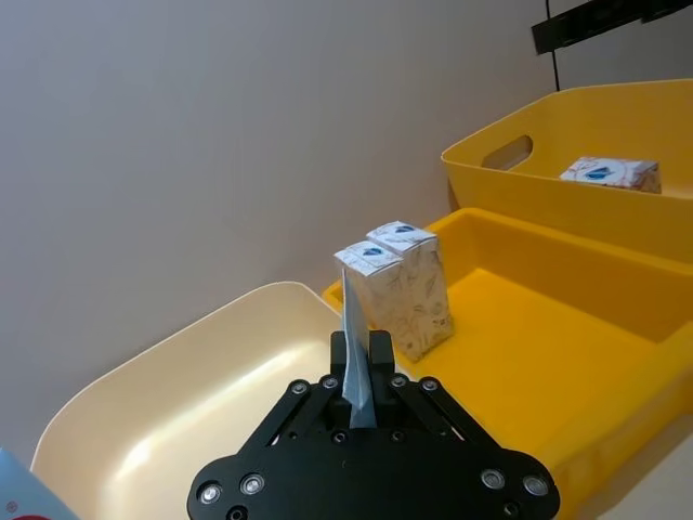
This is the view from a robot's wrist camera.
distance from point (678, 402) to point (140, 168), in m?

0.408m.

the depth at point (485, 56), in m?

0.451m.

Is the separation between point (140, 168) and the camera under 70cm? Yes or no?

Yes.

